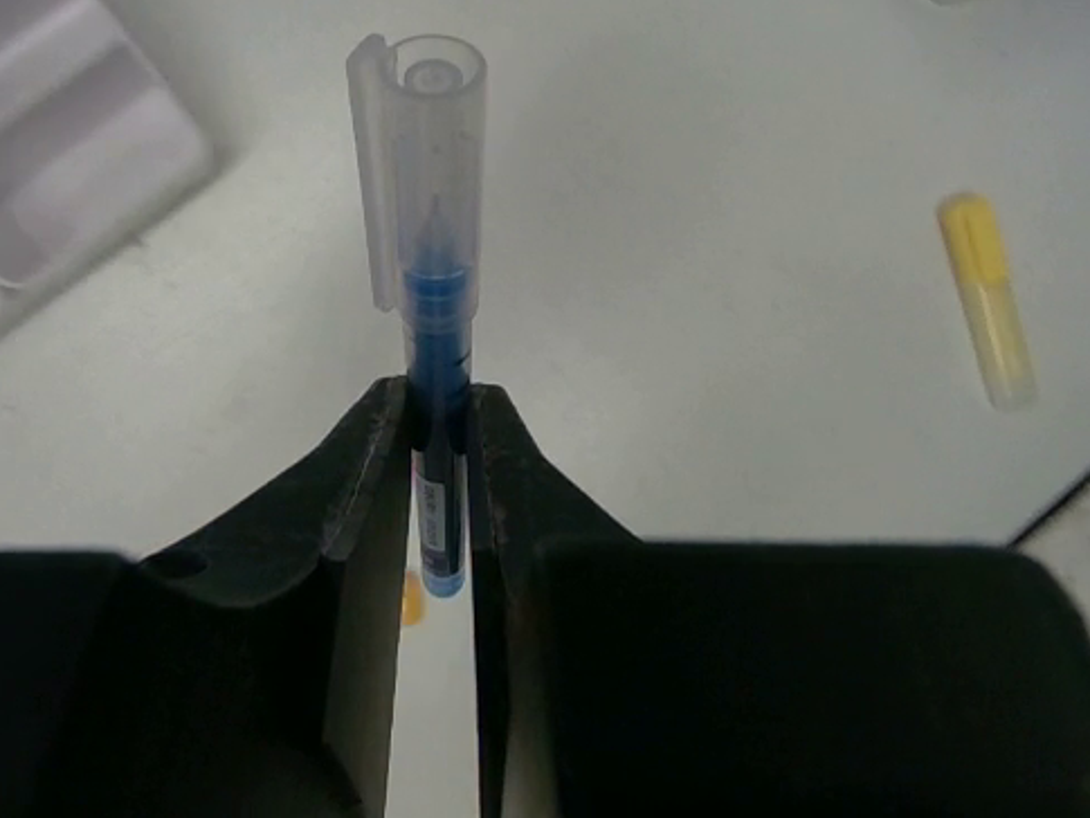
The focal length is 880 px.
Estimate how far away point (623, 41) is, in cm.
42.8
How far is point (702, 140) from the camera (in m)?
0.439
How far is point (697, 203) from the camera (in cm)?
44.1
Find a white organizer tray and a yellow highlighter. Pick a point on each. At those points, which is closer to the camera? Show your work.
White organizer tray: pixel (41, 120), depth ≈ 33.2 cm
Yellow highlighter: pixel (969, 225), depth ≈ 45.4 cm
Comparison: 33.2 < 45.4
Closer: white organizer tray
